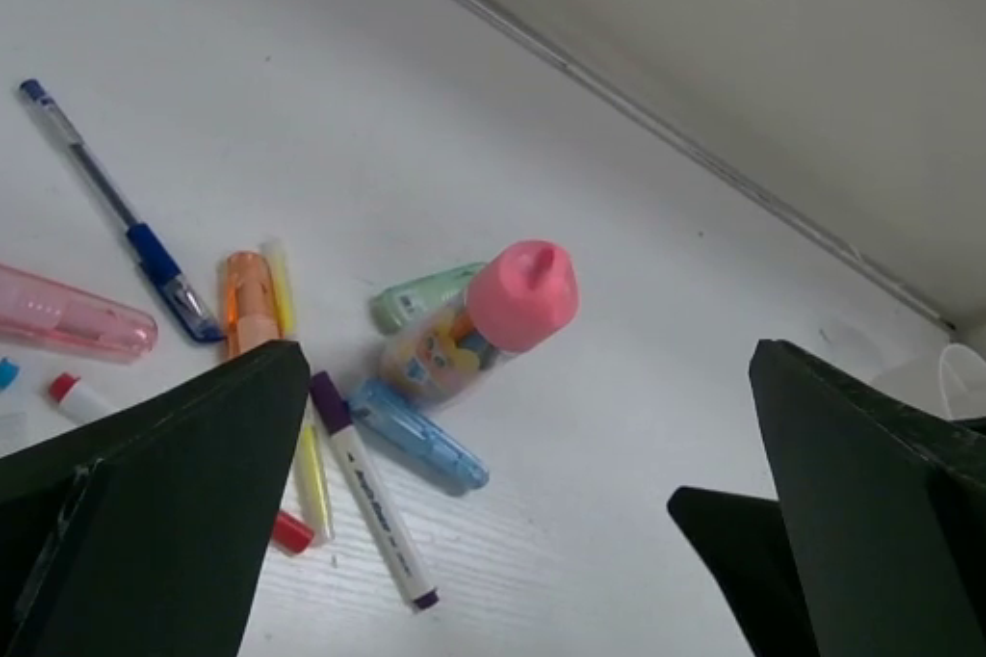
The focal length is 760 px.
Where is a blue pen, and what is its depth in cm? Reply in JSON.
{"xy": [158, 266], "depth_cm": 33.9}
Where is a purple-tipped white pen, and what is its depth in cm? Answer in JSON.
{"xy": [389, 532], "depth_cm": 35.3}
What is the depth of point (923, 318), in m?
0.872
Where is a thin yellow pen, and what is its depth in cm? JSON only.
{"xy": [309, 465], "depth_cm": 34.2}
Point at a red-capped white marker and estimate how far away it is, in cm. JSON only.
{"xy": [77, 401], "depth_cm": 29.6}
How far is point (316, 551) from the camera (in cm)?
33.3
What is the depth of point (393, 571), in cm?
35.0
